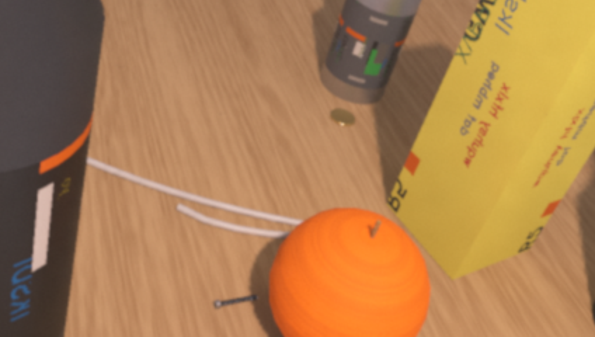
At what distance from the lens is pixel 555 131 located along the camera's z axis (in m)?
0.39

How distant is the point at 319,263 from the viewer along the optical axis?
34.3cm

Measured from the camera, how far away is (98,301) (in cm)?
37.6

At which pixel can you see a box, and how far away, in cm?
[533,87], 37.4 cm

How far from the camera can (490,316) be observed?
1.439 feet

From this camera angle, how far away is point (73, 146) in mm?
236
